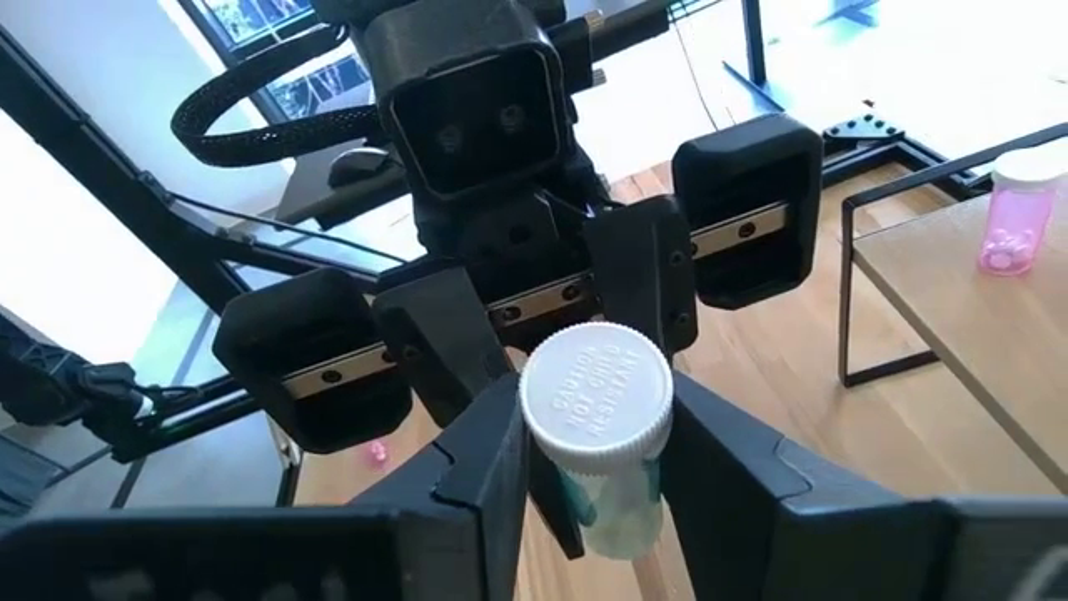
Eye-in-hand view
required jaw opening for the white cap near x=594, y=383 (m):
0.025
depth of the pink bottle near x=1028, y=169 (m):
0.248
the white cap near x=594, y=383 distance to camera (m):
0.091
straight-line distance the white cap near x=594, y=383 to the pink bottle near x=1028, y=169 (m):
0.277
